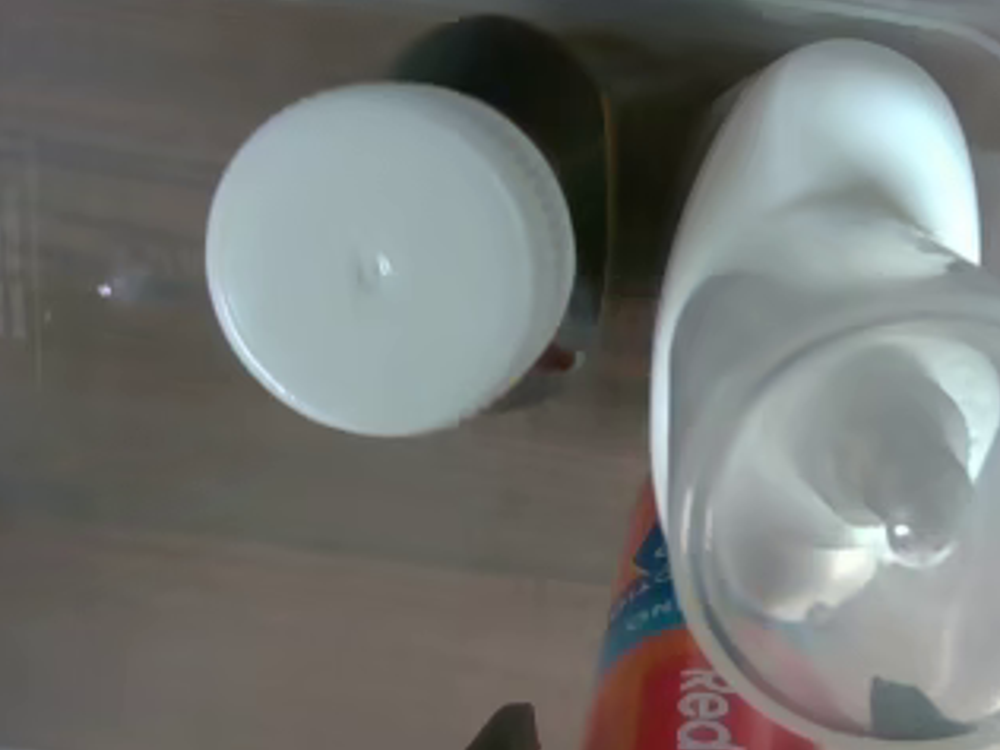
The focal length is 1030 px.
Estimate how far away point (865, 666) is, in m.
0.068
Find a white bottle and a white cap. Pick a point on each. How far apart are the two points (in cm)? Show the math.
White bottle: at (909, 454), depth ≈ 6.6 cm
White cap: at (390, 248), depth ≈ 8.5 cm
Offset in the image plane ≈ 4.1 cm
Depth offset = 8.5 - 6.6 = 1.9 cm
Straight-line distance = sqrt(offset in the image plane^2 + depth offset^2) = sqrt(4.1^2 + 1.9^2) = 4.5 cm
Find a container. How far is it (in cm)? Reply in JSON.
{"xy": [102, 628], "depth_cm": 22.5}
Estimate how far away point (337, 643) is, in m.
0.225
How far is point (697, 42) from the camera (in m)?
0.191
